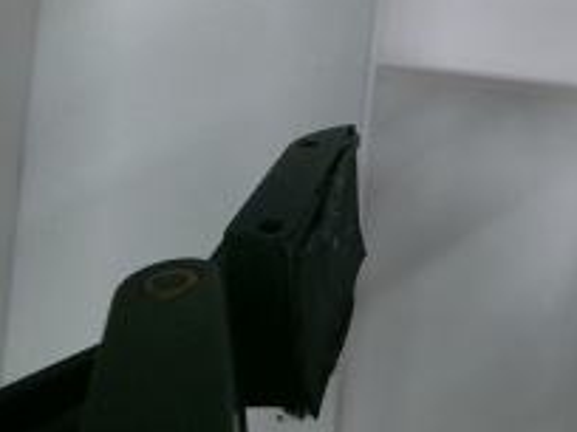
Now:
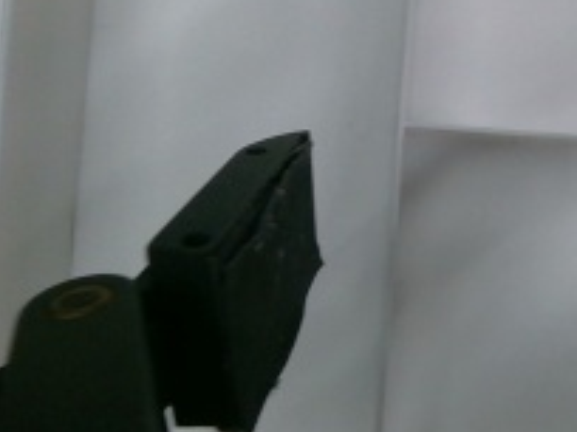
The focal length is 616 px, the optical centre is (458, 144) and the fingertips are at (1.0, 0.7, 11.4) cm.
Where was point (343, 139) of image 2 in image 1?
[313, 87]
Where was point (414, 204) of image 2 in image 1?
[381, 153]
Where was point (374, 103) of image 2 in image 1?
[345, 42]
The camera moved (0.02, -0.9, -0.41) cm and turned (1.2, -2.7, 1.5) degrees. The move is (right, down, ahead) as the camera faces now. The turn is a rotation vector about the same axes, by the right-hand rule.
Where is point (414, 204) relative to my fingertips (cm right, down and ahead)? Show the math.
Same point in image 1: (381, 153)
Lens distortion: small
With the camera's turn undone = (381, 153) rotated by (-1.2, 2.7, -1.5) degrees = (411, 167)
Shift in y = 167 - 204 = -37 px
Pixels from centre = 167 - 144 = 23 px
Depth = (focal length × move down - pixels from centre × move ahead) / shift = (616 × (-0.9) - 23 × (-0.41)) / (-37) = (-554.4 - (-9.43)) / (-37) = -544.97 / (-37) = 14.7 cm
Right of the camera = (x - centre x) × depth / focal length = (414 - 458) × 14.7 / 616 = -1.0 cm
Down from the camera = (y - centre y) × depth / focal length = (204 - 144) × 14.7 / 616 = 1.4 cm
From the fingertips = (right, down, depth) - fingertips = (-1.0, 1.4, 14.7) - (1.0, 0.7, 11.4) = (-2.0, 0.7, 3.3) cm
Between the fingers? no
